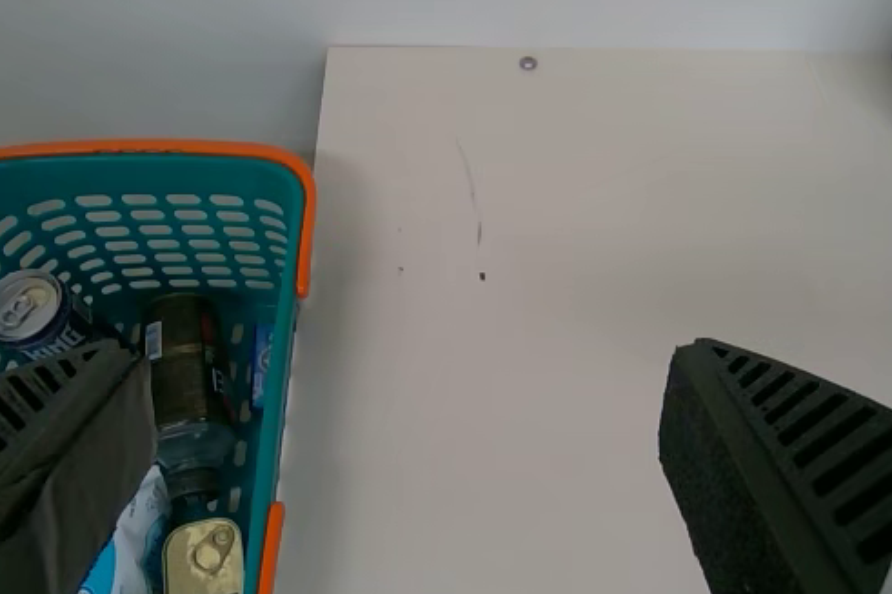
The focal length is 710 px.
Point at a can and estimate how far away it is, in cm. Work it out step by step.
Position in the image: (29, 313)
Edge pixels: (23, 351), (71, 292)
Size in pixels = √((71 − 23)² + (351 − 292)²) = 76 px
Physical size ≈ 4.9 cm
Distance = focal length × physical size / size in pixels = 710 × 4.9 / 76 = 45.8 cm
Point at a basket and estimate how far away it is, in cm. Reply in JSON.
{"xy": [131, 218], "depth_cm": 55.5}
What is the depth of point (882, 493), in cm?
7.8
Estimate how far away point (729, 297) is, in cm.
50.0
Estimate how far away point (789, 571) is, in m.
0.07
